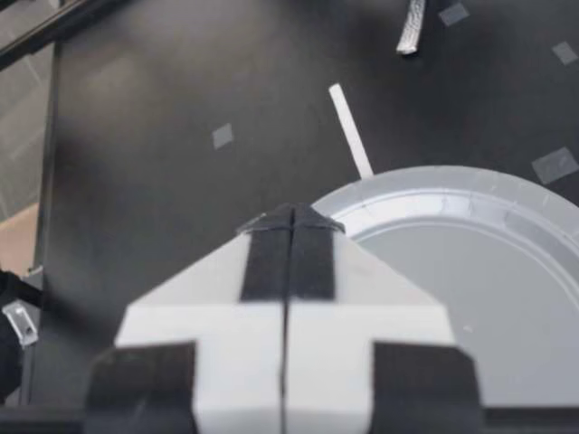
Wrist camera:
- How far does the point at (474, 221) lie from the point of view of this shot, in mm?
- 353 mm
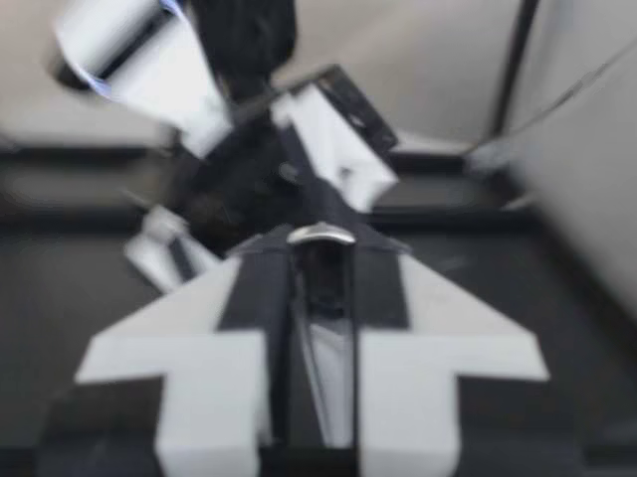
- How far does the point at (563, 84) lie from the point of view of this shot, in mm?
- 880 mm
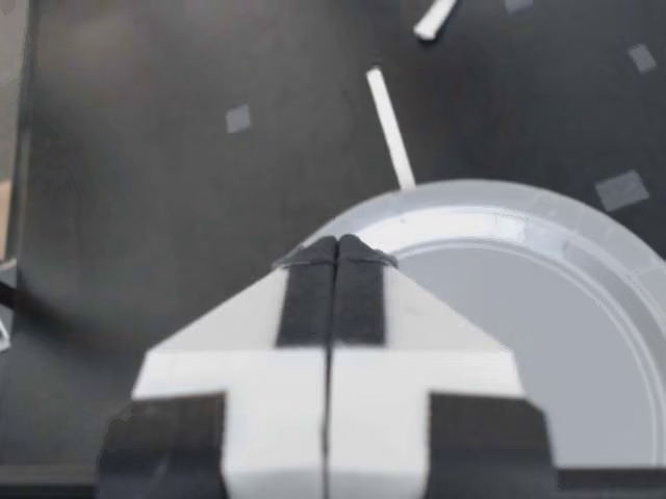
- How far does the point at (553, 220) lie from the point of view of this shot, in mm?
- 353 mm
